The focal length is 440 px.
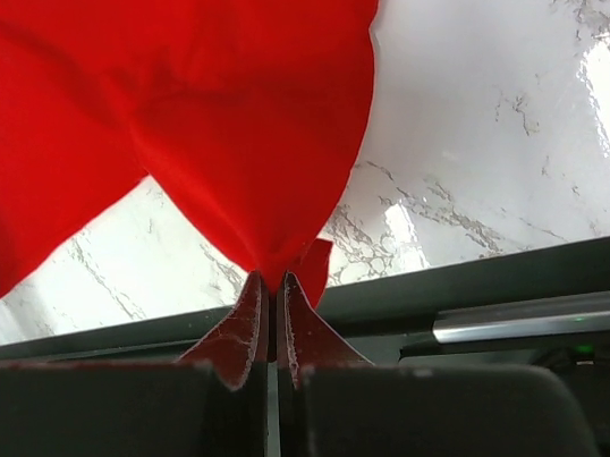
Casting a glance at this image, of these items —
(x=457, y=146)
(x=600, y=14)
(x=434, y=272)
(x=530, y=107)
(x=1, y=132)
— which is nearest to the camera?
(x=600, y=14)

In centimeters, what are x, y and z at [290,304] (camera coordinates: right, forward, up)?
(-0.4, 10.9, -1.9)

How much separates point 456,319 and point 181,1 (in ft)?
0.80

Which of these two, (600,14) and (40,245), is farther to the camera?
(40,245)

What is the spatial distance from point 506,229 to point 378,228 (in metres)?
0.07

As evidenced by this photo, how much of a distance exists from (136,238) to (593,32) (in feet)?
1.07

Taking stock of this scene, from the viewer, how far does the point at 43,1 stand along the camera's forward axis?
29.6 cm

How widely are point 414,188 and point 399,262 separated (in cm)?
4.7

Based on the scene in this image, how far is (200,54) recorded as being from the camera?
25.5cm

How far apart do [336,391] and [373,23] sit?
21.8 cm

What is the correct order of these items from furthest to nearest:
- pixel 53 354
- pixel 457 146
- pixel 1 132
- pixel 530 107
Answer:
1. pixel 53 354
2. pixel 1 132
3. pixel 457 146
4. pixel 530 107

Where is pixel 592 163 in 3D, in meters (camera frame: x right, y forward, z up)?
(0.128, 0.202, 0.029)

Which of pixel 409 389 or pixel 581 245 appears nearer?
pixel 409 389

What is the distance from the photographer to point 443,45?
0.21m

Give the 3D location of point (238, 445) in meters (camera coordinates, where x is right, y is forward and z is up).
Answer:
(-0.008, 0.056, -0.027)

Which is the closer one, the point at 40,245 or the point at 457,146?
the point at 457,146

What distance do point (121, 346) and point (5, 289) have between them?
0.18 meters

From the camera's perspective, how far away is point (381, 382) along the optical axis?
0.03 meters

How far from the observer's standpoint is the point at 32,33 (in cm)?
31.5

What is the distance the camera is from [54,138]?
351 millimetres

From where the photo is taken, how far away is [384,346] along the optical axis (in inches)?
11.46

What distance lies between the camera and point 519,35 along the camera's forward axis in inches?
7.62

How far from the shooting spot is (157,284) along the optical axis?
1.227ft
